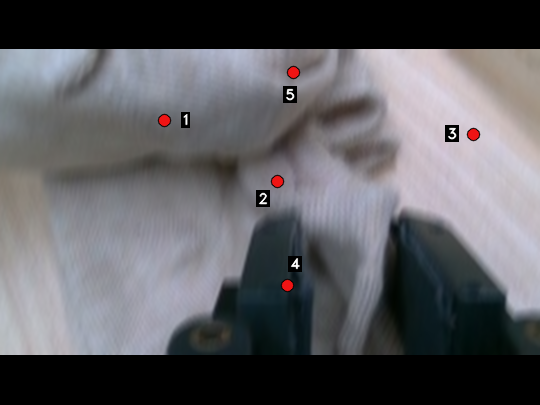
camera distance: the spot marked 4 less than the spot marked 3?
yes

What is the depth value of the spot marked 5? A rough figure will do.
94 mm

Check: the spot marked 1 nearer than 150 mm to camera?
yes

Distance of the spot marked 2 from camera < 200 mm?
yes

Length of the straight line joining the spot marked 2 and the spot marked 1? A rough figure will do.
25 mm

